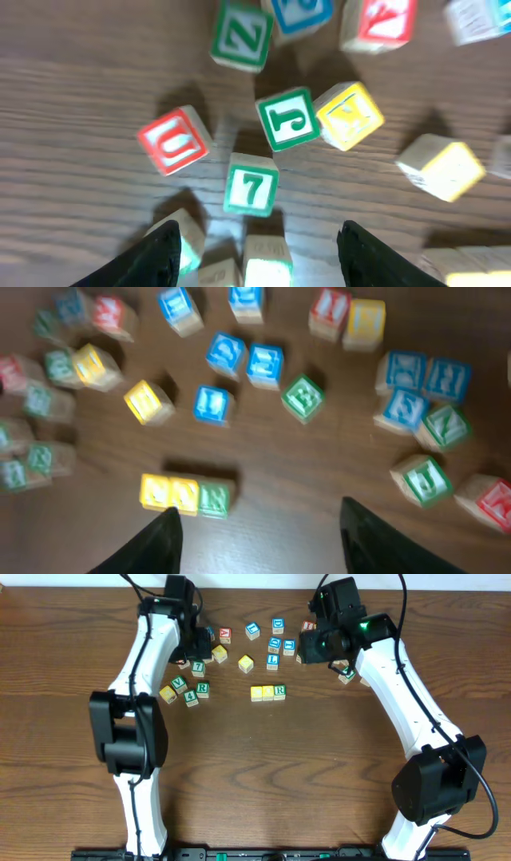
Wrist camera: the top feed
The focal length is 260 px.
Prompt: image from the wrist: is it up or down to get on the yellow block at pixel (x=349, y=117)
[A] down
[B] up
Response: [B] up

Prompt: remaining TCP advance to the yellow block at pixel (x=349, y=117)?
[A] 46 millimeters
[B] 73 millimeters
[C] 29 millimeters
[D] 19 millimeters
Response: [B] 73 millimeters

Prompt: What lateral offset separates the yellow block at pixel (x=349, y=117) from the gripper's fingertips?
[A] 55 millimeters to the right
[B] 55 millimeters to the left
Response: [A] 55 millimeters to the right

